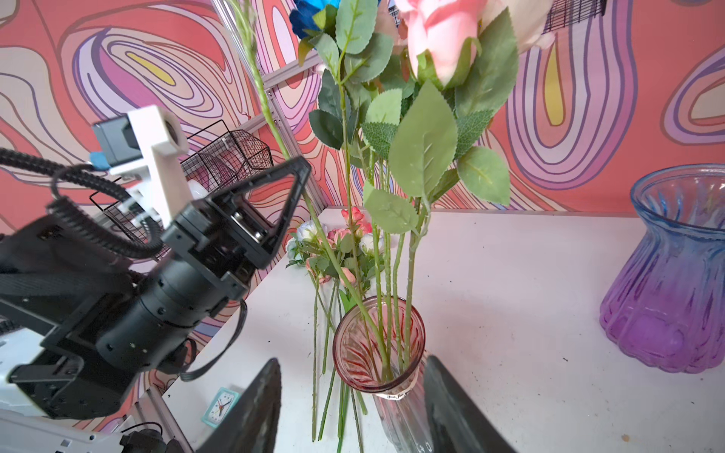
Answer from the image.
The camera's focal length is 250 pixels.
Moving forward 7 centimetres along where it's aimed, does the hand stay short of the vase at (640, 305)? Yes
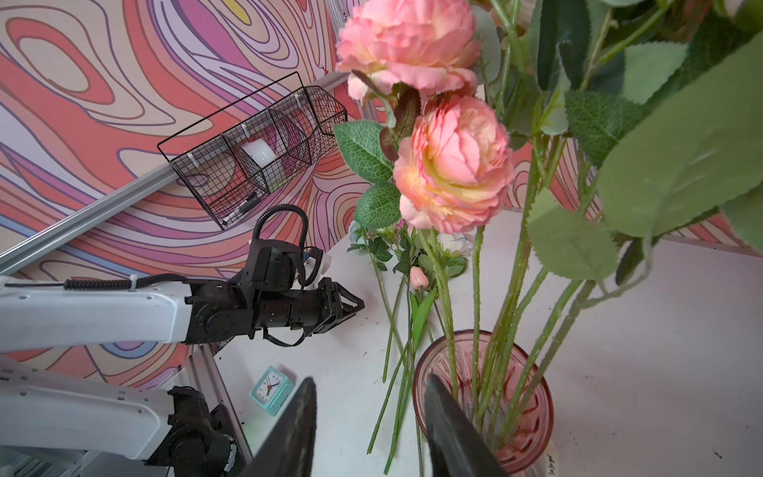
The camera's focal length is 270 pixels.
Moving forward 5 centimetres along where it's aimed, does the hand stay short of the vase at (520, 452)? No
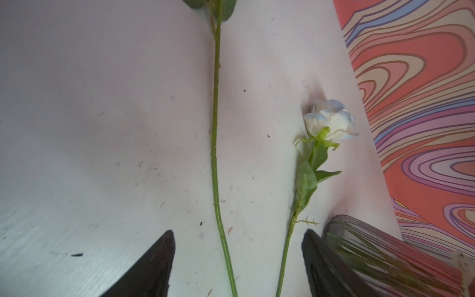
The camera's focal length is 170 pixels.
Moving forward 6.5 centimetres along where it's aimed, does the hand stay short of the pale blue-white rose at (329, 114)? Yes
